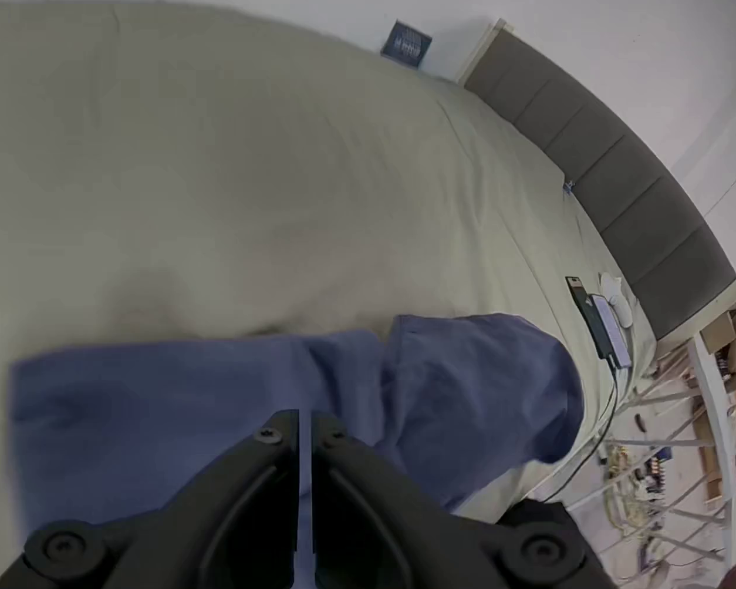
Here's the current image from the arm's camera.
### Of the spot at (515, 63) and the spot at (45, 444), which sits deeper in the scene?
spot at (515, 63)

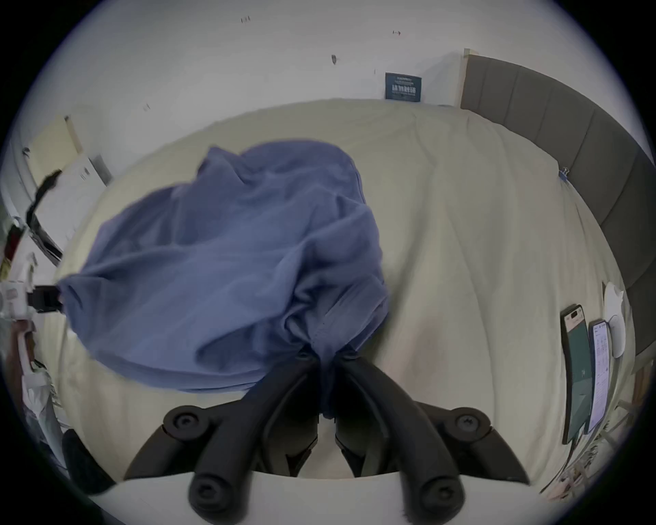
### Of the spot at (483, 194) and the spot at (417, 385), which sits deeper in the scene?
spot at (483, 194)

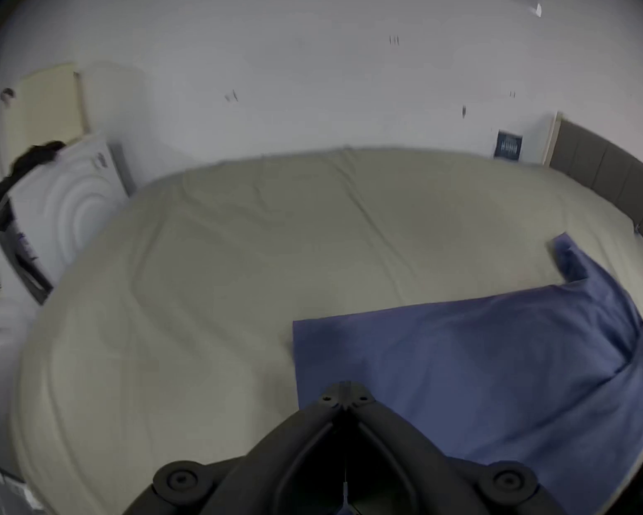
### Of the spot at (394, 368) and the spot at (181, 169), which sits deeper in the scene?
spot at (181, 169)

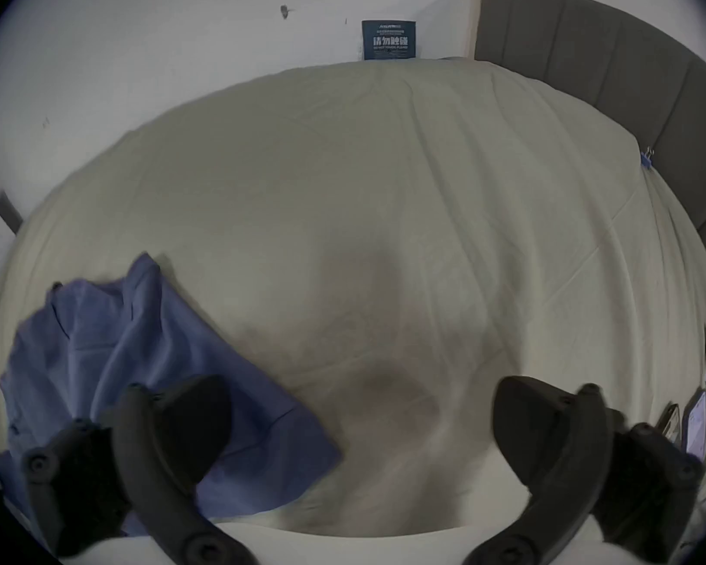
### Of the spot at (367, 115) and the spot at (471, 267), which sits deeper in the scene?
spot at (367, 115)

